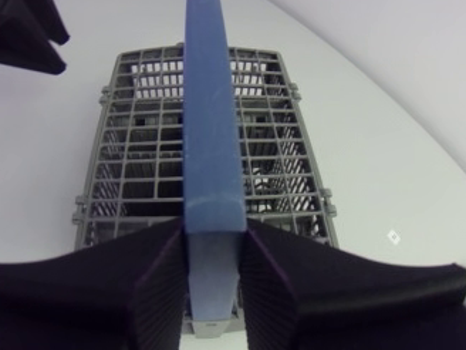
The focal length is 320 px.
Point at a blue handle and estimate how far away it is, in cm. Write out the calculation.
Location: (209, 113)
Opposite edges: (184, 150), (239, 149)
Size in pixels = sqrt((239 - 184)^2 + (150 - 149)^2) = 55 px
Actual size ≈ 1.7 cm
Distance from the camera = focal length * actual size / size in pixels = 320 * 1.7 / 55 = 9.9 cm
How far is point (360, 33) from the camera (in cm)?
57.3
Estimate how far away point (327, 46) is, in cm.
62.5
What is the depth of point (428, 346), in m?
0.031
